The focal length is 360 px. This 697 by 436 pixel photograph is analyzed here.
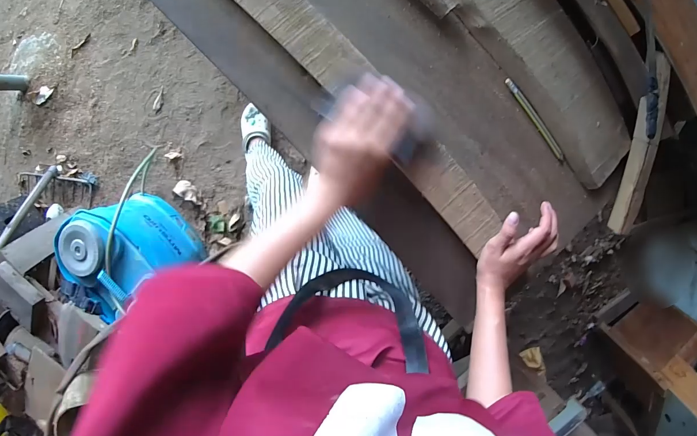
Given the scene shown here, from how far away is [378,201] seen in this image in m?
0.428

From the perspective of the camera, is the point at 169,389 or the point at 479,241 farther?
the point at 479,241

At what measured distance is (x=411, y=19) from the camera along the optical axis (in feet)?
1.217

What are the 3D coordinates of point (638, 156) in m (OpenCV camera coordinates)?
(0.447, -0.107, 0.407)

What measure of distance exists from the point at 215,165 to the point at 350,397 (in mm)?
1098

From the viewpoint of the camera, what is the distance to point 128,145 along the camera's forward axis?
1083mm

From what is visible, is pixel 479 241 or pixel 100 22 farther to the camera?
pixel 100 22

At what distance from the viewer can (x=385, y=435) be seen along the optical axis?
0.203 m

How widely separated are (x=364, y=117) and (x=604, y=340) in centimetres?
200.1

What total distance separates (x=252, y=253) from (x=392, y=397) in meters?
0.173

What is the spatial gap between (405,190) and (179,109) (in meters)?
0.988

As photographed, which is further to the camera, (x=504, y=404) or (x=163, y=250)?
(x=163, y=250)

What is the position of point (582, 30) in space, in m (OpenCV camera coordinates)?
(0.321, -0.271, 0.363)

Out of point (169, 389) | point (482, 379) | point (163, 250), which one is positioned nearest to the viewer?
point (169, 389)

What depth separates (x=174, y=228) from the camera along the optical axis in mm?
1061

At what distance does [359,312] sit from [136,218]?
31.08 inches

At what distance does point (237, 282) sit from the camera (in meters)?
0.280

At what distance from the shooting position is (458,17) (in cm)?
37.3

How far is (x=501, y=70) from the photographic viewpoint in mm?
399

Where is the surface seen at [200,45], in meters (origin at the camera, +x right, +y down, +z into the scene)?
(-0.175, -0.206, 0.357)

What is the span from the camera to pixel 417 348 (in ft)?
1.191

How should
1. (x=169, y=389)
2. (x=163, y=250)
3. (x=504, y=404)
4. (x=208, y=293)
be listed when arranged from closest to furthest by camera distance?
(x=169, y=389), (x=208, y=293), (x=504, y=404), (x=163, y=250)

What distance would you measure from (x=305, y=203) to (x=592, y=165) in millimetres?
412
